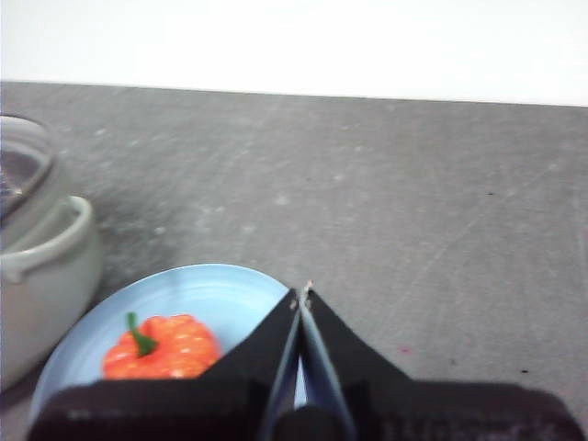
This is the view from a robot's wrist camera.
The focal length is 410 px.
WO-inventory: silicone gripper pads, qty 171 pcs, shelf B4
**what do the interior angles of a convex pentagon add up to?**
They add up to 540 degrees.

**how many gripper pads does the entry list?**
171 pcs

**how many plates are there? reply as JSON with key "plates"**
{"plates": 1}

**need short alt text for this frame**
Wrist camera view of a gripper over a table with food on a dish beside a pot.

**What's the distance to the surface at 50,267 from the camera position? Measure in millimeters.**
294

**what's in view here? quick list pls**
A pot, a plate, an orange pumpkin-like item with a green stem, a dark speckled surface and the gripper fingers.

